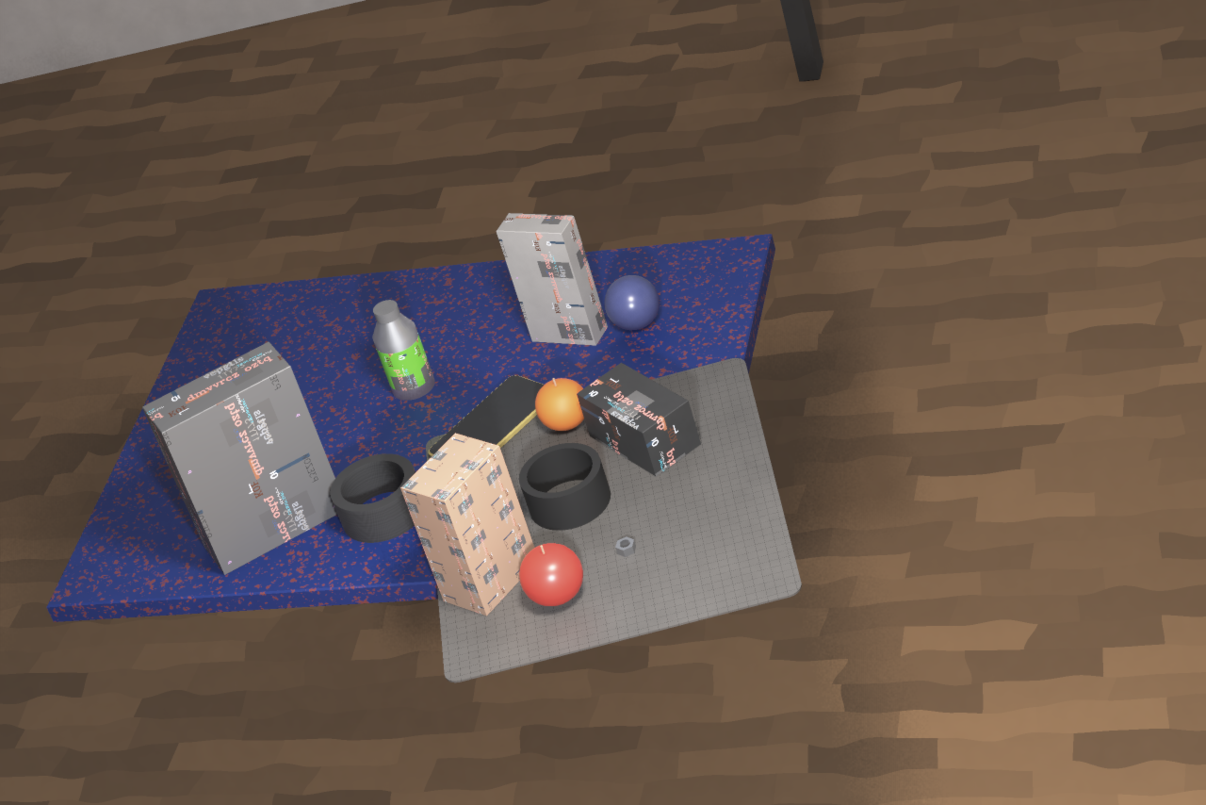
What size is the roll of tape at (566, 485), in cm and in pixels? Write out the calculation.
True size ≈ 9.3 cm
Edges: (525, 499), (604, 473)
Size in the image = √((604 - 525)² + (499 - 473)²) = 83 px
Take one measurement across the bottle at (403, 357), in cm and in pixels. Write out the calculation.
True size ≈ 13.2 cm
Edges: (382, 301), (418, 398)
Size in the image = √((418 - 382)² + (398 - 301)²) = 103 px
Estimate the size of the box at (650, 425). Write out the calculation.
True size ≈ 14.3 cm
Edges: (586, 386), (691, 450)
Size in the image = √((691 - 586)² + (450 - 386)²) = 123 px
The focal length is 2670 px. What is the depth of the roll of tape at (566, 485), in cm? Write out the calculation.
Depth = focal length × true size / size in the image = 2670 × 9.3 / 83 = 299.2 cm
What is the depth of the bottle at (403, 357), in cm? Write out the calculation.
Depth = focal length × true size / size in the image = 2670 × 13.2 / 103 = 342.2 cm
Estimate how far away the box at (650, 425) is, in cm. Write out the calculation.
Depth = focal length × true size / size in the image = 2670 × 14.3 / 123 = 310.4 cm
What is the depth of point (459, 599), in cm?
290.6
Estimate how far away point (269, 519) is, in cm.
306.1
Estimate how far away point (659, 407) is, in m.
2.999
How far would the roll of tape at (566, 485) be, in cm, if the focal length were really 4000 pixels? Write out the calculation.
Depth = focal length × true size / size in the image = 4000 × 9.3 / 83 = 448.2 cm
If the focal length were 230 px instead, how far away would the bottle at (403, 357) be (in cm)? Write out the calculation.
Depth = focal length × true size / size in the image = 230 × 13.2 / 103 = 29.5 cm
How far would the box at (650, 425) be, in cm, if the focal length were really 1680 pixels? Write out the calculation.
Depth = focal length × true size / size in the image = 1680 × 14.3 / 123 = 195.3 cm
